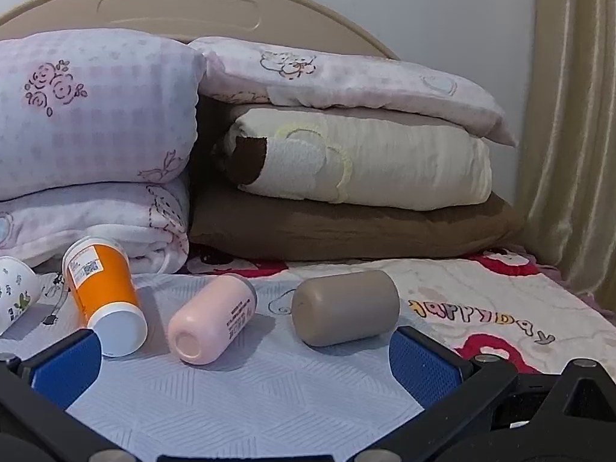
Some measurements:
[request] With the camera looking straight north, which compass direction, east or west, leads from the small white printed paper cup @ <2, 294> toward the pink cup @ <212, 318>?
[reply] East
[request] For someone looking through this camera's viewfinder, is the small white printed paper cup @ <2, 294> on their right or left?
[reply] Left
[request] If a person described the taupe cup @ <345, 306> as being to the left of the pink cup @ <212, 318> here, did they make an error?
[reply] Yes
